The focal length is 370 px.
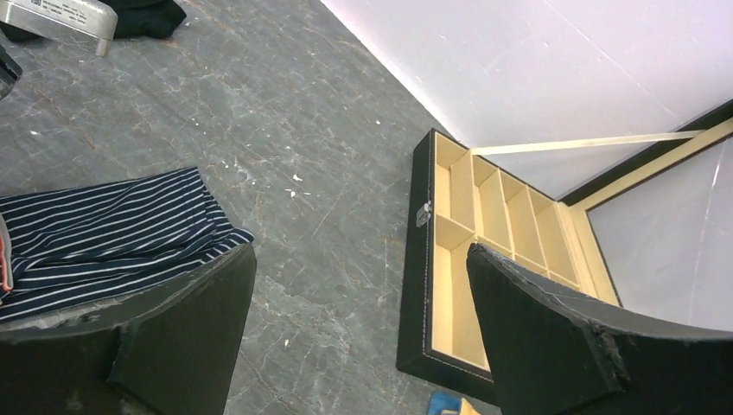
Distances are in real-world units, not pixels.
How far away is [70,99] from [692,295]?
677mm

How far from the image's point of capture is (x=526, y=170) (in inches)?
25.17

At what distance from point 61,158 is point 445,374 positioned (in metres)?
0.371

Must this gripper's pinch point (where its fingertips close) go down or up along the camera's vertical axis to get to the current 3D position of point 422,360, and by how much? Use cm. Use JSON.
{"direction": "down", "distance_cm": 11.1}

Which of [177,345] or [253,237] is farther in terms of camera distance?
[253,237]

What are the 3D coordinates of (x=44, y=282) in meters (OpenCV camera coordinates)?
(-0.208, 0.048, 0.241)

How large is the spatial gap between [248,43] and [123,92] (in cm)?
20.9

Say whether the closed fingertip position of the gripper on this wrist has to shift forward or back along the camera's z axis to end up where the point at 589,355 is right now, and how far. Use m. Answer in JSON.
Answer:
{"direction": "back", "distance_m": 0.081}

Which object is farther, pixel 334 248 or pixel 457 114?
pixel 457 114

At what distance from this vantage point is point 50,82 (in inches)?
13.29

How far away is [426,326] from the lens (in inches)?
12.68

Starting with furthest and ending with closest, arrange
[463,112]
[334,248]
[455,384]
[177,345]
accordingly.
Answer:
[463,112]
[334,248]
[455,384]
[177,345]

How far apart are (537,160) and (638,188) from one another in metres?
0.149

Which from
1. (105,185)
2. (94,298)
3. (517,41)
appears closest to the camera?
(94,298)

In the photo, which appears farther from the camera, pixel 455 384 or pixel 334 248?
pixel 334 248

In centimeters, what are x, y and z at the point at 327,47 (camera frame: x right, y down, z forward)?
(-6.3, -27.1, 62.8)

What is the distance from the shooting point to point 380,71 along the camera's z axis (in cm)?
67.7

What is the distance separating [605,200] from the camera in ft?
1.832

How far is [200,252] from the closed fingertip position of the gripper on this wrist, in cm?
18.8

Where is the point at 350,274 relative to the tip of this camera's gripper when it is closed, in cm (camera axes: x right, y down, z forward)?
(-1.3, 4.9, 22.6)

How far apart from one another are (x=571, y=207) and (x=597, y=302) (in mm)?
577

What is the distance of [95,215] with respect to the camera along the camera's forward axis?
0.915 ft

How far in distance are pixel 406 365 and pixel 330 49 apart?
51.7cm

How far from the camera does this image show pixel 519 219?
54.3cm

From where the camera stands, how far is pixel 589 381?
0.069 m

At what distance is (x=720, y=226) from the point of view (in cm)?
42.9

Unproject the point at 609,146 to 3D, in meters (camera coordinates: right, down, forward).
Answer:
(0.367, -0.093, 0.554)
